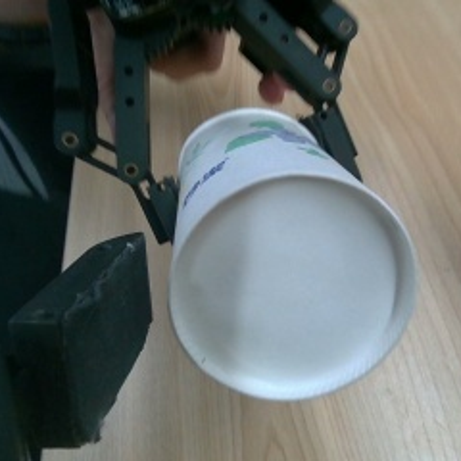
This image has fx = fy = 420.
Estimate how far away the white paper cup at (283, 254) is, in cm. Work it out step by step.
Real size ~ 5.2 cm
Edges: (173, 254), (413, 254)
Size in pixels = 413 - 173 = 240 px
Distance from the camera = focal length * real size / size in pixels = 420 * 5.2 / 240 = 9.1 cm
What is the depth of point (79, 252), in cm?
23.4
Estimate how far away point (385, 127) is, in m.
0.279
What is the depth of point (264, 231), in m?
0.089
